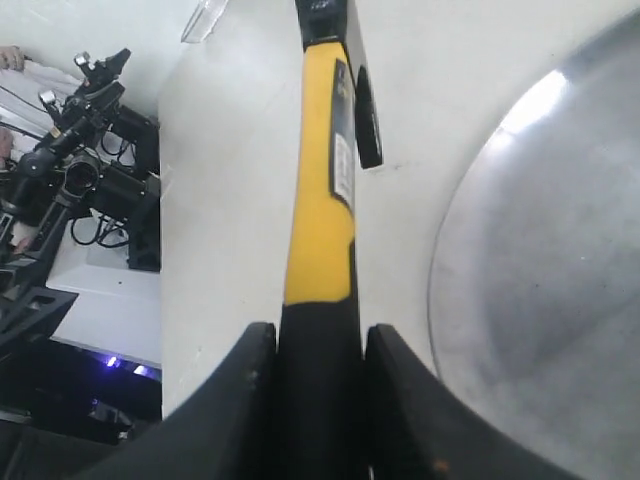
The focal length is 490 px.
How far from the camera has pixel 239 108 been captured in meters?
0.87

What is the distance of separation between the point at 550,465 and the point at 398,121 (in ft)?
1.25

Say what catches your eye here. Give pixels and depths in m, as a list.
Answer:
- yellow shaft [322, 191]: 0.119 m
- plate [540, 260]: 0.253 m

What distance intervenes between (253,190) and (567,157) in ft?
1.38

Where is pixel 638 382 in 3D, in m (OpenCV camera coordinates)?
(0.127, 0.064, 0.197)

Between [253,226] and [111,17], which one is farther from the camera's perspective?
[111,17]

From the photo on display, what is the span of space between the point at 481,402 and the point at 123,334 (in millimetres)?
1234

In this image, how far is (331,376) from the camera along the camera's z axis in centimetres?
9.4

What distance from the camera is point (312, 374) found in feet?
0.31

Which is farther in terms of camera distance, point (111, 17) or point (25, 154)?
point (111, 17)

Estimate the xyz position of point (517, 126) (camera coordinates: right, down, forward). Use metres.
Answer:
(0.120, -0.056, 0.298)

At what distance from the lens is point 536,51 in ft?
1.10

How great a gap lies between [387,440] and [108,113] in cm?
111.1

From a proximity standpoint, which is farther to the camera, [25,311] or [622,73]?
[25,311]

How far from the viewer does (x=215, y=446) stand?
0.07 metres

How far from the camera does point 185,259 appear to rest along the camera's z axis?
0.71m

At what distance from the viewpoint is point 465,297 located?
0.27 m

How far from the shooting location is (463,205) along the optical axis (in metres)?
0.30
